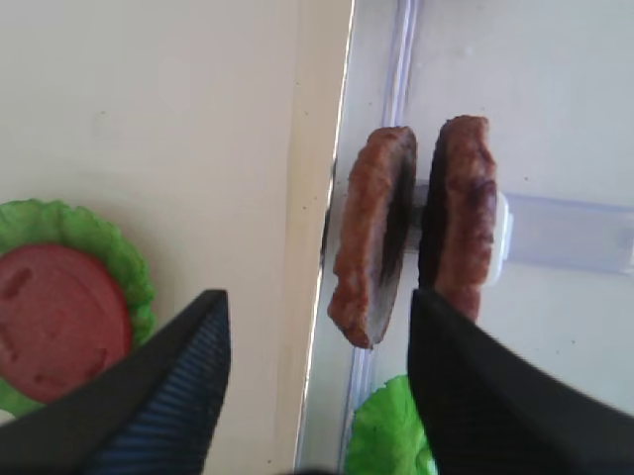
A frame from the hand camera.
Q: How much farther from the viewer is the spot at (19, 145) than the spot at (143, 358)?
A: About 7.1 inches
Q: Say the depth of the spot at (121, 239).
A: About 9.5 inches
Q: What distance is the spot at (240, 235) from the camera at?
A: About 10.1 inches
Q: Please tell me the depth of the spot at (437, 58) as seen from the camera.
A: About 9.4 inches
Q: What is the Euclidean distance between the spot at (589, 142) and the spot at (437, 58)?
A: About 3.3 inches
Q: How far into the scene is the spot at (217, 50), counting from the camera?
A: About 9.8 inches
